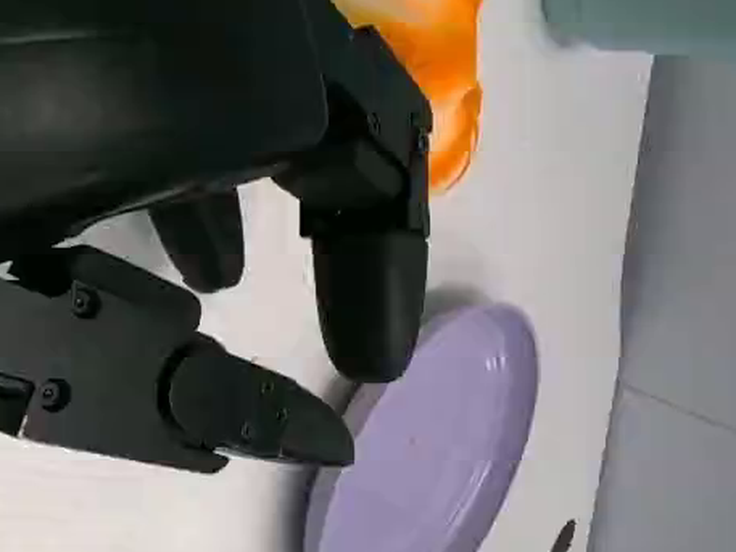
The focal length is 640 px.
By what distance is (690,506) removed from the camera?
0.593 metres

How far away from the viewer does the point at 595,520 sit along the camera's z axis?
67.7 centimetres

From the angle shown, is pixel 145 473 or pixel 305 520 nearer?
pixel 145 473

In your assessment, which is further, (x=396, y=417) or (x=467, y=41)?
(x=396, y=417)

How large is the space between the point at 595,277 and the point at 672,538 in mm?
315

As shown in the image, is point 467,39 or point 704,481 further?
point 704,481

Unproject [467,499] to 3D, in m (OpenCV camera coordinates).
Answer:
(0.063, 0.142, 0.396)

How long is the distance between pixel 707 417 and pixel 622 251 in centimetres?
17.0

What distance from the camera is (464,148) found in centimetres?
22.4

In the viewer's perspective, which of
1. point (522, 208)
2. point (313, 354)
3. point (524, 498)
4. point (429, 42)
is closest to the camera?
point (429, 42)

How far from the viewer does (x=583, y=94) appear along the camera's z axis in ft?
1.264

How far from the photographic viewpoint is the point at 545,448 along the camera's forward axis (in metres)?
0.515

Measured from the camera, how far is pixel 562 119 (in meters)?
0.374

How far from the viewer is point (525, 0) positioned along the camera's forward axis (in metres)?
0.311

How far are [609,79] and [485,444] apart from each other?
242 millimetres

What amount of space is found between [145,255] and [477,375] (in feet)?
0.762

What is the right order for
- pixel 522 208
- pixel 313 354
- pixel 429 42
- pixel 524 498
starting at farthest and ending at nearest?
pixel 524 498
pixel 522 208
pixel 313 354
pixel 429 42

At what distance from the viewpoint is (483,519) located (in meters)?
0.394

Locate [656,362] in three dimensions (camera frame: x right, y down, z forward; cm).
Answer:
(25.4, 7.8, 56.7)

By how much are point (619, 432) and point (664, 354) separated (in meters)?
0.104

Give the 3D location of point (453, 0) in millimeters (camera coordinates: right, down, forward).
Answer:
(26, -84, 197)

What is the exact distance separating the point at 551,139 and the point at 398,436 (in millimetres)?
189

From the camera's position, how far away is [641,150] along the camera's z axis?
1.676 ft
